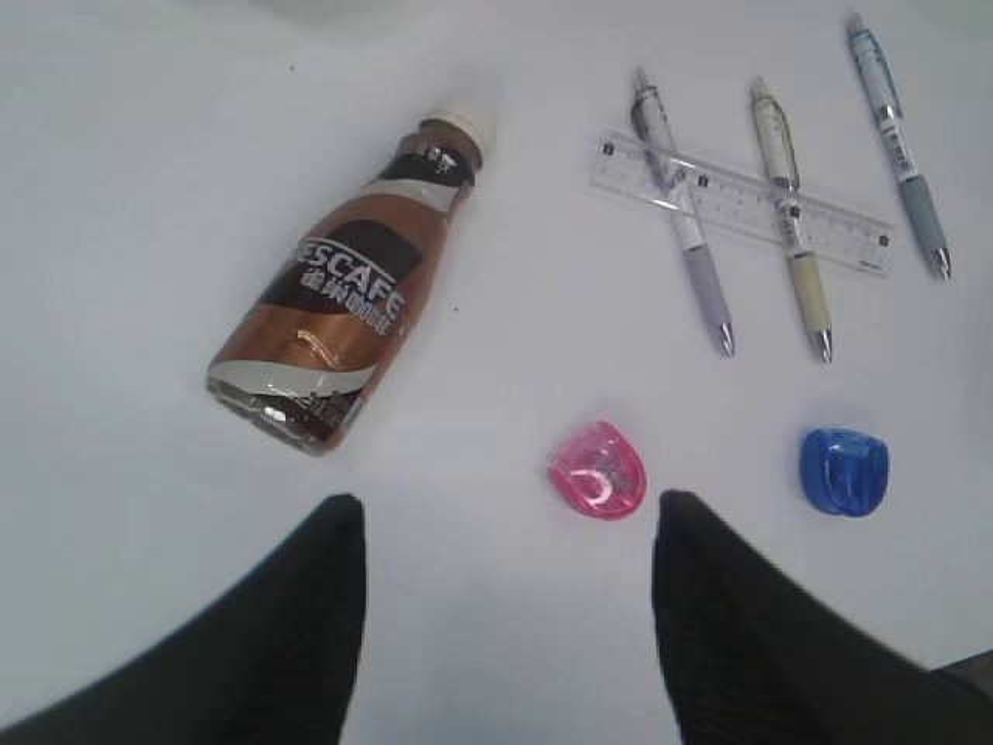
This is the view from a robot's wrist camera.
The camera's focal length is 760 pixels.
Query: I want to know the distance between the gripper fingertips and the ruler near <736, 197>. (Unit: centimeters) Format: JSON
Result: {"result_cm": 30.4}
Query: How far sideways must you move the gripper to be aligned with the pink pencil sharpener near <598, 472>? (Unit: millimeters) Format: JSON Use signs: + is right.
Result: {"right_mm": 41}
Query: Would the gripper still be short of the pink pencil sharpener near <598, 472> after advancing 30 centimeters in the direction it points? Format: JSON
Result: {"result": false}
